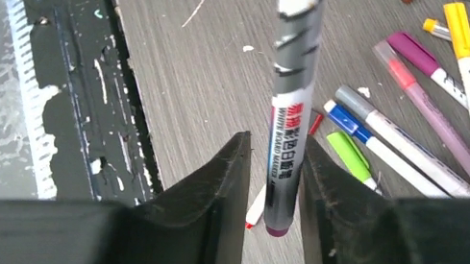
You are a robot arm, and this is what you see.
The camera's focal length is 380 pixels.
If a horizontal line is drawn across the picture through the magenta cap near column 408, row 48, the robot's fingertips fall below it.
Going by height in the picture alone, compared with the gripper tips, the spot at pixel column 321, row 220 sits lower.
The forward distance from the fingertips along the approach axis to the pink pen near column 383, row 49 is 12.3 centimeters.
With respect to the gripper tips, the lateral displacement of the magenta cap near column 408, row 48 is 9.7 centimeters to the right.
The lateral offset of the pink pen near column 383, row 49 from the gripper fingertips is 7.9 centimeters to the right.
